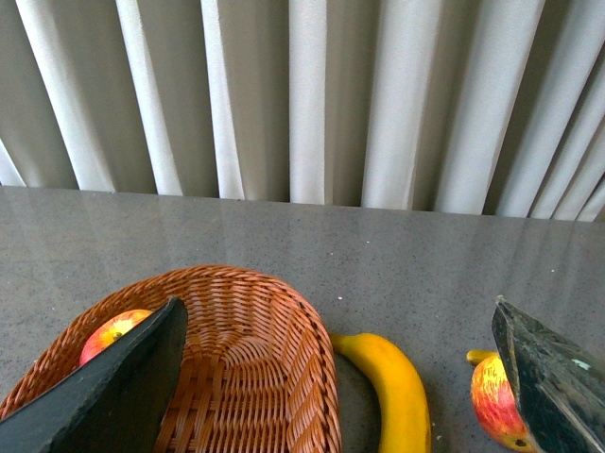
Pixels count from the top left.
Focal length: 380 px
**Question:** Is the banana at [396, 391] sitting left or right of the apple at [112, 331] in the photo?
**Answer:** right

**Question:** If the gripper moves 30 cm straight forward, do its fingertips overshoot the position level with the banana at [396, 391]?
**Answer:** yes

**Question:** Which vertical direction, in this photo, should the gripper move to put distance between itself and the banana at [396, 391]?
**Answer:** up

